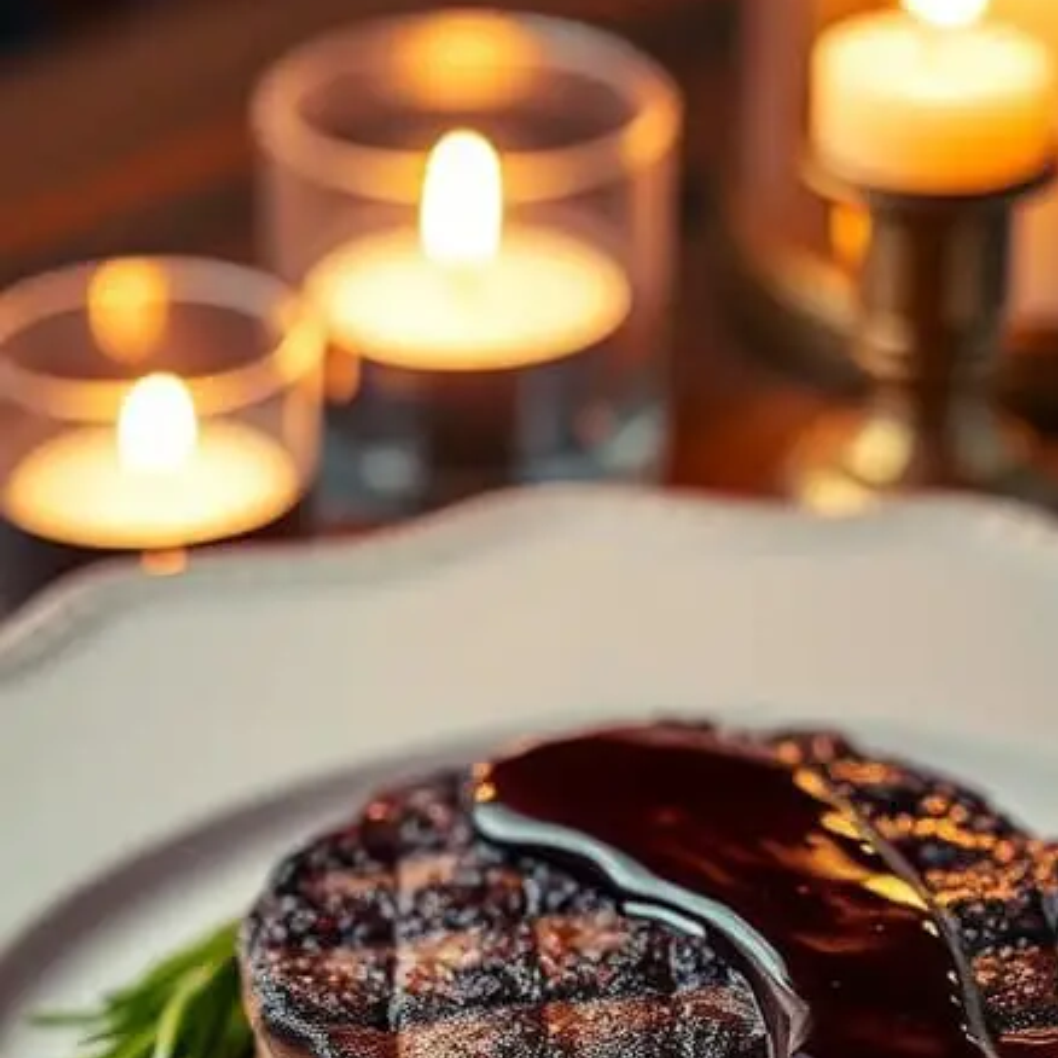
From the camera's point of view, which is nearer: the spot at pixel <561, 1044> or the lit candle at pixel <933, 71>? the spot at pixel <561, 1044>
Next, the distance between the glass votive holder at pixel <477, 250> and the lit candle at pixel <933, 71>. (in centimetres) Round it. 8 cm
If I'm looking through this camera, how far away is the glass votive holder at pixel <477, 250>? (in centimetres) Round it. 81 cm
At what distance from the camera does the brass candlestick holder at pixel <923, 358> appear? (in centimetres) Round it. 80 cm
